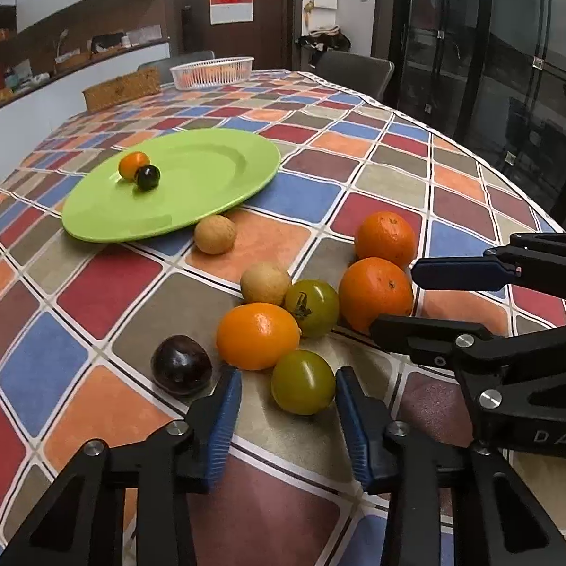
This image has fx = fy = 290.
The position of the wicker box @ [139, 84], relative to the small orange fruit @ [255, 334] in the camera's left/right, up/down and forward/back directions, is 451 mm to the left, 693 mm up and 515 mm forward.
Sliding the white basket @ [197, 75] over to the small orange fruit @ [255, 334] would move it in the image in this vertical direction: down.
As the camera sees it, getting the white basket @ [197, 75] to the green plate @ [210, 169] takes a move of 172 mm to the right, 488 mm down and 334 mm back.
